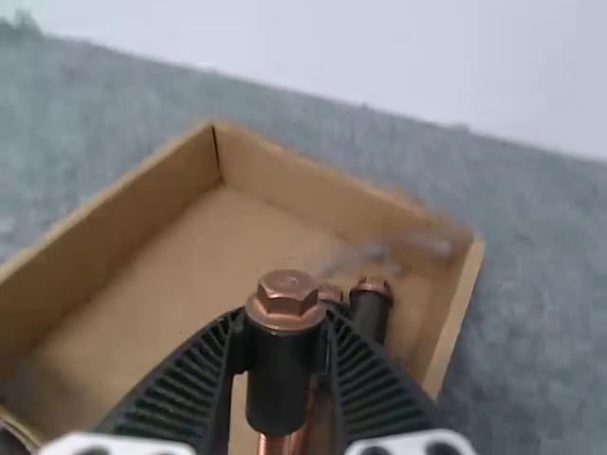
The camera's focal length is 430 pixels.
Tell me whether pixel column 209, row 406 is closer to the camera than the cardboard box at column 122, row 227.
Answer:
Yes
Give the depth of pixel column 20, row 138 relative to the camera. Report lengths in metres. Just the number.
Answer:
0.271
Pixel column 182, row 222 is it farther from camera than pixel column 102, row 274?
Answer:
Yes
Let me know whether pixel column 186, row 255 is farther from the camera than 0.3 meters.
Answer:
No
